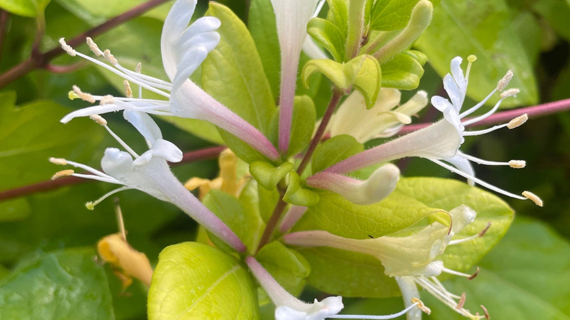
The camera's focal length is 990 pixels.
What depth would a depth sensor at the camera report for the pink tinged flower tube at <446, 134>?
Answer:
around 171 millimeters
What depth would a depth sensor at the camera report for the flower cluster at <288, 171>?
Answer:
around 175 millimeters
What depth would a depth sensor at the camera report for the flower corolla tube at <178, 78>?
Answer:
around 162 millimeters
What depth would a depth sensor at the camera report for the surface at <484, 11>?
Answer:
around 237 millimeters
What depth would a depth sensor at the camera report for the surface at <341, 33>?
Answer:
around 173 millimeters
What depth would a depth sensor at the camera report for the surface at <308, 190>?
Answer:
around 178 millimeters
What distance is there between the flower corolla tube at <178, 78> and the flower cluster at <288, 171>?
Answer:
around 27 millimeters
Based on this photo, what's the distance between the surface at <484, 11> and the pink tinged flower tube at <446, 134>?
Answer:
around 76 millimeters
